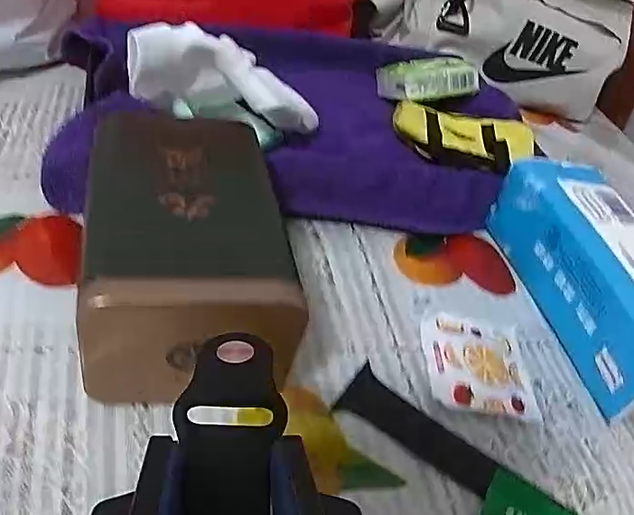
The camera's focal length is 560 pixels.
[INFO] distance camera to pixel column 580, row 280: 28.5 centimeters.
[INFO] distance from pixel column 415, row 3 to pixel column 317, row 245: 32.4 centimeters.
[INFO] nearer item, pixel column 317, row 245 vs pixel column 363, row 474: Pixel column 363, row 474.
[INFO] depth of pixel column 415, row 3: 49.8 centimeters.
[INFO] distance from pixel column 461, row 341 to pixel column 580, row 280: 7.9 centimeters.
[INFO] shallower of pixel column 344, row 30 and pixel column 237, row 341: Pixel column 237, row 341.
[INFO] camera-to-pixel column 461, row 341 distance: 28.2 centimeters.
